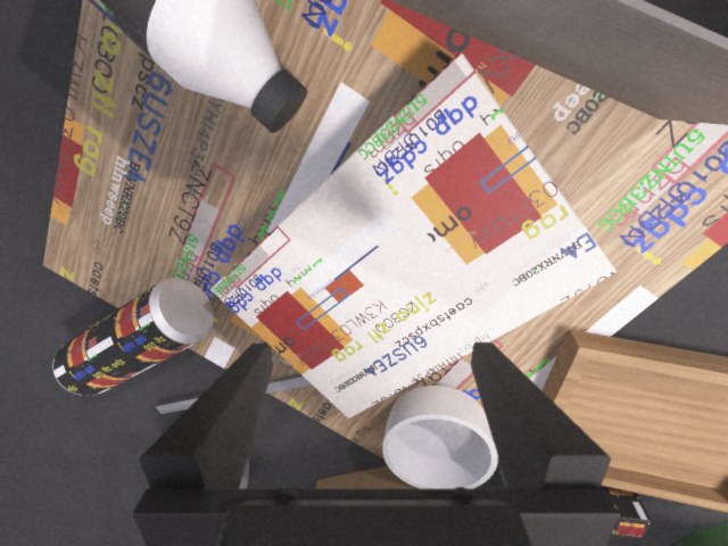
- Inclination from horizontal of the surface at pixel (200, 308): 90°
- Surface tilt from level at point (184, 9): 16°
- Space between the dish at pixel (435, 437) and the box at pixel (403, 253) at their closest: 24 millimetres
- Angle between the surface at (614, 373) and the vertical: 90°
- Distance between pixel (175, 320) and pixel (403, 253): 168 millimetres
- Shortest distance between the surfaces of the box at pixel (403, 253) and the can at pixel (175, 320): 33 millimetres
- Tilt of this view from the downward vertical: 27°
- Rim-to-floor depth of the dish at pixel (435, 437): 27 millimetres
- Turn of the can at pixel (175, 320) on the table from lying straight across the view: 32°
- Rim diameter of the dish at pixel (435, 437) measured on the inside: 79 millimetres
